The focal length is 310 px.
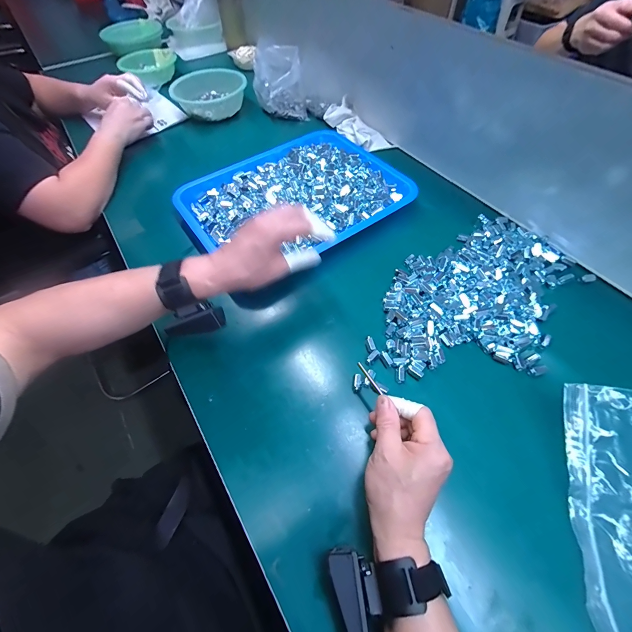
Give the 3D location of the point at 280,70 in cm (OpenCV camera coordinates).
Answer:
(-8.6, -58.9, 74.4)

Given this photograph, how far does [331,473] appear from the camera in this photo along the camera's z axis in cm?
35.3

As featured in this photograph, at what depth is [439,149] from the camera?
0.625 m

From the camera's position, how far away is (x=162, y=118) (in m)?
0.812

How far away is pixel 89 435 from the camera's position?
1.025 meters

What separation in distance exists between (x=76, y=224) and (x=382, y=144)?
2.127 ft

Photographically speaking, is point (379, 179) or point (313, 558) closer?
point (313, 558)

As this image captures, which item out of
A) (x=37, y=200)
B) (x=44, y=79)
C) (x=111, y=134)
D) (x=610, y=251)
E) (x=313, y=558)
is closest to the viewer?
(x=313, y=558)

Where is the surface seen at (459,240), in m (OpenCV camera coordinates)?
(0.246, -0.130, 0.532)

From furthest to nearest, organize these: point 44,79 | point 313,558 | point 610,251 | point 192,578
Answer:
point 44,79 > point 610,251 > point 192,578 > point 313,558

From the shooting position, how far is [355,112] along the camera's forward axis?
2.446ft

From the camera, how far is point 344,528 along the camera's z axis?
320mm

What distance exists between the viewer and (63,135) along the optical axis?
74.0 cm

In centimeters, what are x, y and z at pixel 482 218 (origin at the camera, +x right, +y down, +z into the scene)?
(29.1, -17.1, 54.2)

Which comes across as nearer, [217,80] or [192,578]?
[192,578]

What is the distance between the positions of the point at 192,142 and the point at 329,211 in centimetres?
52.1

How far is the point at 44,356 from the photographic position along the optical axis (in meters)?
0.339

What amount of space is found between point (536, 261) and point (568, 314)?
3.85 inches

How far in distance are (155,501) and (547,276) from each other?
65.8 centimetres

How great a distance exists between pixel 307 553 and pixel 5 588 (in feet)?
1.015

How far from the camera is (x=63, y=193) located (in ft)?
1.813

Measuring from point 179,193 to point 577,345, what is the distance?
690 millimetres

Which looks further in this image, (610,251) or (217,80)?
(217,80)
